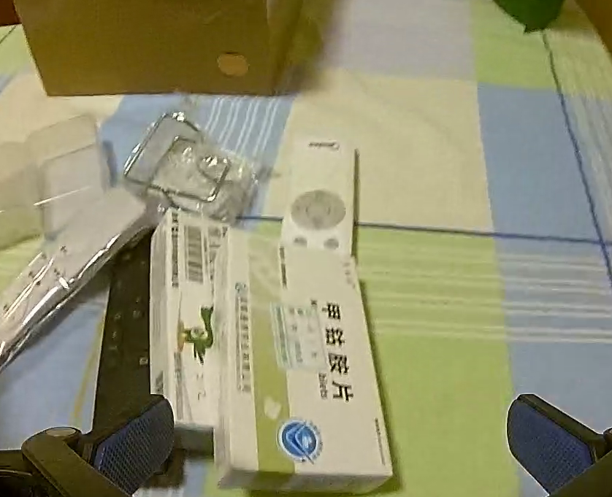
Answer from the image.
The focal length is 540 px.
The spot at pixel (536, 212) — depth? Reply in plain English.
Seen from the camera, the spot at pixel (536, 212) lies at a depth of 13.0 inches.
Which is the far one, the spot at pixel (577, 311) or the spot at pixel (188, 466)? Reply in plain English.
Between the spot at pixel (577, 311) and the spot at pixel (188, 466), the one lying at greater depth is the spot at pixel (577, 311).
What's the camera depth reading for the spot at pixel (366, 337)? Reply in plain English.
Along the camera's viewing axis, the spot at pixel (366, 337) is 10.0 inches out.
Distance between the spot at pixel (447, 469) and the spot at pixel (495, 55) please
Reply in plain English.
The real-world distance between the spot at pixel (447, 469) and the spot at pixel (495, 55) is approximately 14.5 inches.
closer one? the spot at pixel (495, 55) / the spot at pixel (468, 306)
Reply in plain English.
Weighing the spot at pixel (495, 55) against the spot at pixel (468, 306) for camera distance, the nearer is the spot at pixel (468, 306).
